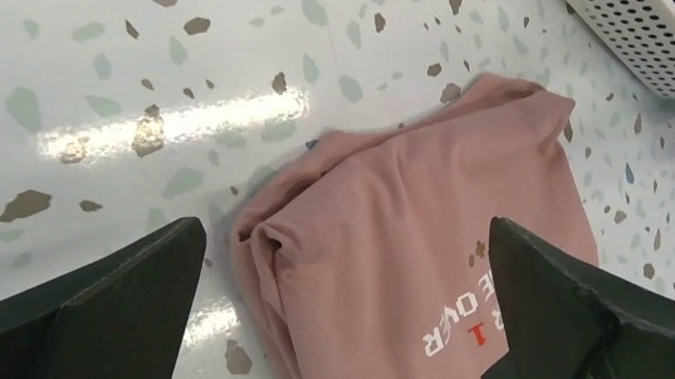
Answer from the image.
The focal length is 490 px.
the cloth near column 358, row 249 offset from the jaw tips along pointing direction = 4.6cm
